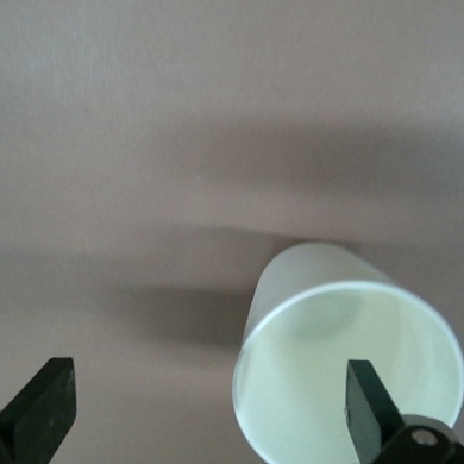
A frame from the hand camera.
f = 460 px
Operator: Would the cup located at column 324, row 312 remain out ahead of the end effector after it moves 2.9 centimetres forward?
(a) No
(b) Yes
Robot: (b)
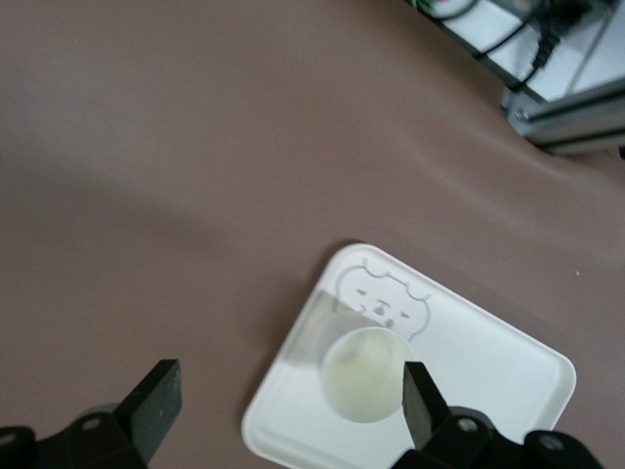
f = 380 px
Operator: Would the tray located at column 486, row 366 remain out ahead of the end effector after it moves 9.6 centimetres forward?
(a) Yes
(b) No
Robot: (a)
